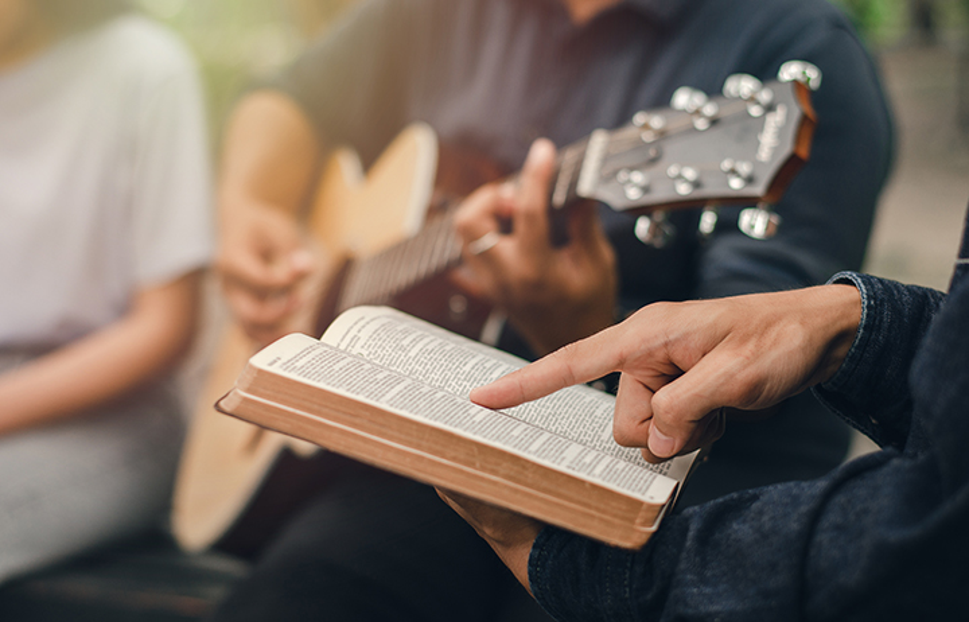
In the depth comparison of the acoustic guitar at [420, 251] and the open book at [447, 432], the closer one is the open book.
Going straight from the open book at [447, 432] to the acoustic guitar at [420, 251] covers 0.42 meters.
